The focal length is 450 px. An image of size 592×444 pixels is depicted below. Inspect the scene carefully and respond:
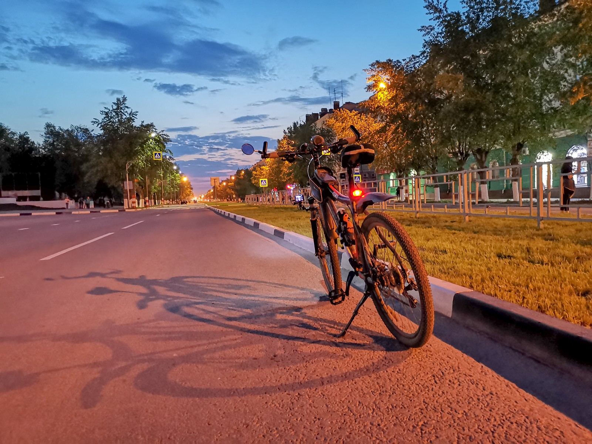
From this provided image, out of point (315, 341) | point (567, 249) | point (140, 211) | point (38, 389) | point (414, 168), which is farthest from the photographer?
point (140, 211)

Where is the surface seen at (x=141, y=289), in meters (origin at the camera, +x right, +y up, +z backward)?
(-1.83, -0.81, -5.33)

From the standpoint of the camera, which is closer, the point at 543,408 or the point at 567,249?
the point at 543,408

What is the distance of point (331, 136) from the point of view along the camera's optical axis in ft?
161

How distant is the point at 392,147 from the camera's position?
30.0m

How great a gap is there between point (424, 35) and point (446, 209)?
14.8 metres

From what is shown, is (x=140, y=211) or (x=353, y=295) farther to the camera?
(x=140, y=211)

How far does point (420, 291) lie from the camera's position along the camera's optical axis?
2.85m

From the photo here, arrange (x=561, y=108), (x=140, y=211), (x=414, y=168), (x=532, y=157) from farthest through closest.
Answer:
(x=140, y=211)
(x=414, y=168)
(x=532, y=157)
(x=561, y=108)

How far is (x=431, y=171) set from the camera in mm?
35250

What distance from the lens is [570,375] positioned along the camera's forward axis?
102 inches

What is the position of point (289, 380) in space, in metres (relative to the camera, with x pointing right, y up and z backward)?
(-0.04, -0.94, -2.66)

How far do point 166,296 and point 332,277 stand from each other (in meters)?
1.93

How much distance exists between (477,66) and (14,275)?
2093 centimetres

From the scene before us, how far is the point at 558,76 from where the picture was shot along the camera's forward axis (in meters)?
20.6

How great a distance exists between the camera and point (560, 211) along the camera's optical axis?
30.2 feet

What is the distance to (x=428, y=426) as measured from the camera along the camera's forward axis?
211cm

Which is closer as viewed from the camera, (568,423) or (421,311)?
(568,423)

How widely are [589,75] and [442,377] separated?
14.6 meters

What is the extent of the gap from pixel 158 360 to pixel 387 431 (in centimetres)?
167

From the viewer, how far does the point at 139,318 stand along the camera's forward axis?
4.13 meters

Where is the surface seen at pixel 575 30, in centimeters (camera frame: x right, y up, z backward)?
(938, 643, -1507)

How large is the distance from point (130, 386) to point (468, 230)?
27.1 feet
